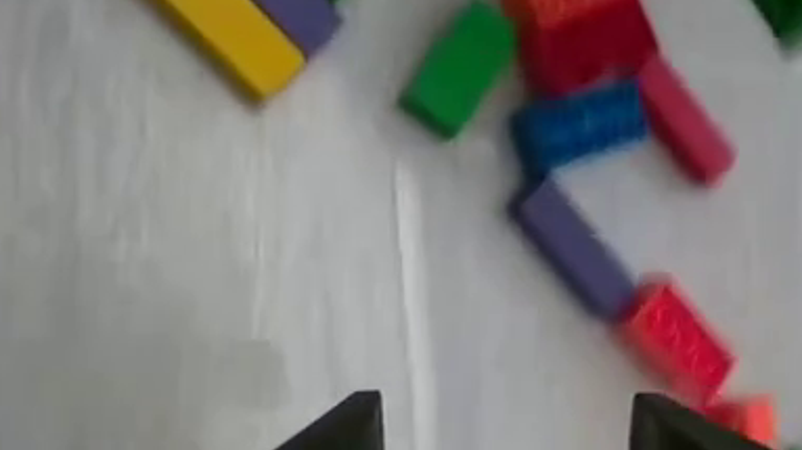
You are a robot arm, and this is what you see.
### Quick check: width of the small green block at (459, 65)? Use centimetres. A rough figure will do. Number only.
3

